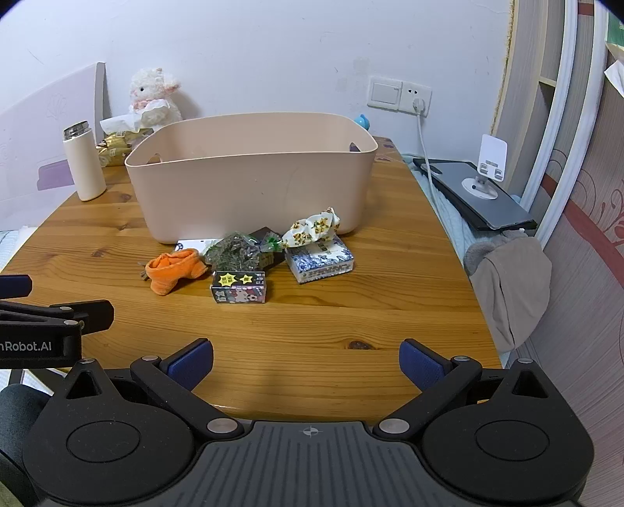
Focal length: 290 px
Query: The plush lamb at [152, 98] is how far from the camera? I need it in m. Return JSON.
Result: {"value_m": 0.559}
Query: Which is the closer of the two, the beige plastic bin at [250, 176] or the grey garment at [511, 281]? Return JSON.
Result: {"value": "beige plastic bin"}
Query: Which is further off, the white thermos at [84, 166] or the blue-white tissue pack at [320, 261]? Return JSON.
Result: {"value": "white thermos"}
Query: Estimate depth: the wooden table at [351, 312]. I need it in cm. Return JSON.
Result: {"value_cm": 27.9}
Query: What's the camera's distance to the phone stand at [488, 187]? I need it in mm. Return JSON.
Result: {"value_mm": 615}
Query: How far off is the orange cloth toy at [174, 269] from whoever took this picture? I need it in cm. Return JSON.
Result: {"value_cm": 27.6}
